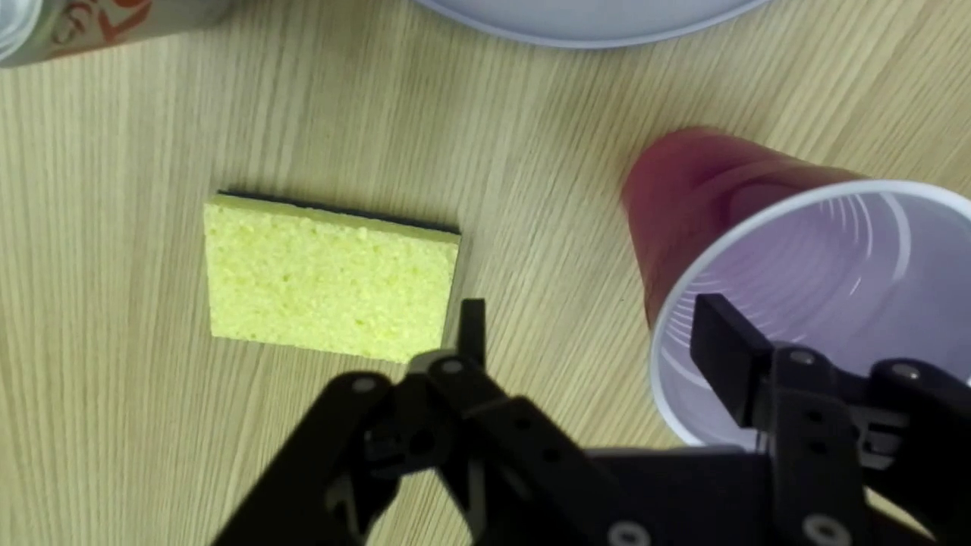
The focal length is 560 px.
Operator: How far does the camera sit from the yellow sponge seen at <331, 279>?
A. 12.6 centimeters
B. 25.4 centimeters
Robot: B
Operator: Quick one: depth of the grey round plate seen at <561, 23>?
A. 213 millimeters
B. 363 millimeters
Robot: A
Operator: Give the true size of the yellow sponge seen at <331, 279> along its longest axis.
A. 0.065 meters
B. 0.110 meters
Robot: B
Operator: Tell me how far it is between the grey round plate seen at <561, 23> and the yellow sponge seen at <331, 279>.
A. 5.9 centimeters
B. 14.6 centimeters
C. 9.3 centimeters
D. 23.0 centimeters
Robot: B
